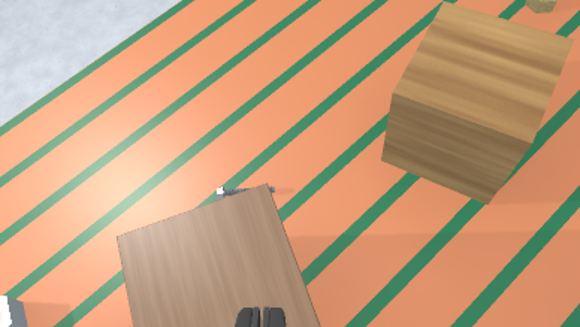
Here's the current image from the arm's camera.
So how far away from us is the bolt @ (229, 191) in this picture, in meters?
0.188 m, roughly.

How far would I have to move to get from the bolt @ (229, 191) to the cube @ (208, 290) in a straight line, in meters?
0.069 m

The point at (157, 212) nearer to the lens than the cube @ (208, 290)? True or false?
False

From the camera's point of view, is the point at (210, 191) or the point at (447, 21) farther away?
The farther one is the point at (210, 191).

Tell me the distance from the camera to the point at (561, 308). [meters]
Close to 0.156 m.

